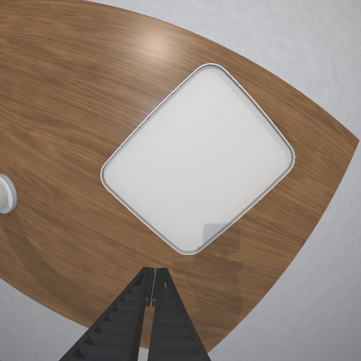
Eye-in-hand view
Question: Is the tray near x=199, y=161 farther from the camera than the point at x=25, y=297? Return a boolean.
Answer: false

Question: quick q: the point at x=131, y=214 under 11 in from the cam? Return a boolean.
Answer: false

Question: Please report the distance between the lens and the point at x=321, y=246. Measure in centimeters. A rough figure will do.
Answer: 114 cm

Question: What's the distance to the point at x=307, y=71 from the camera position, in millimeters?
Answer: 875 mm

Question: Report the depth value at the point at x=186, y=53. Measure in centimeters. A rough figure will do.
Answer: 32 cm

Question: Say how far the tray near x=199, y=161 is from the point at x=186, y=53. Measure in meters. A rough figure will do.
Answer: 0.18 m

